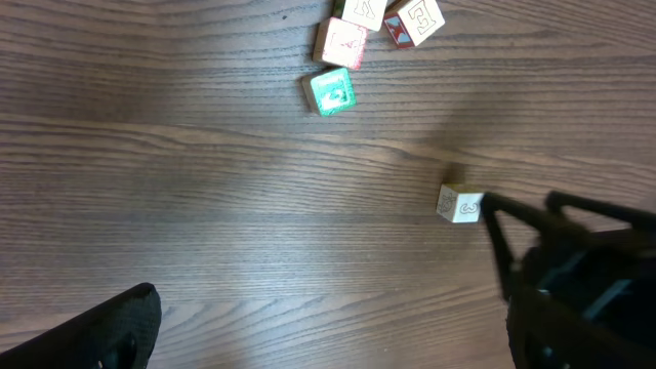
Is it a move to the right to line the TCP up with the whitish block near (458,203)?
yep
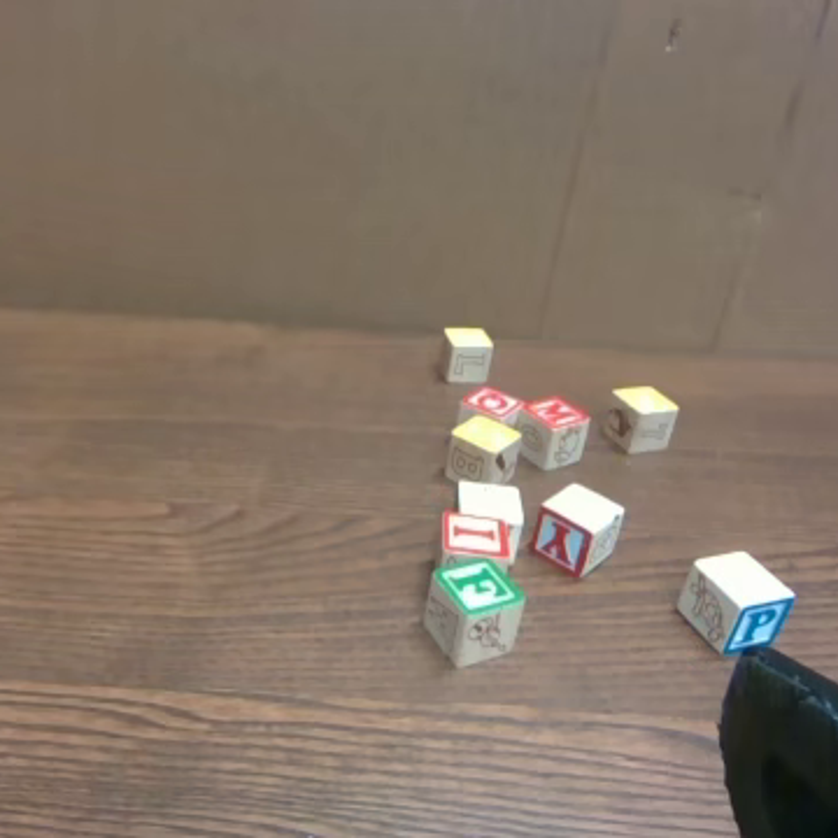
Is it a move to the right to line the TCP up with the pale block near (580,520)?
yep
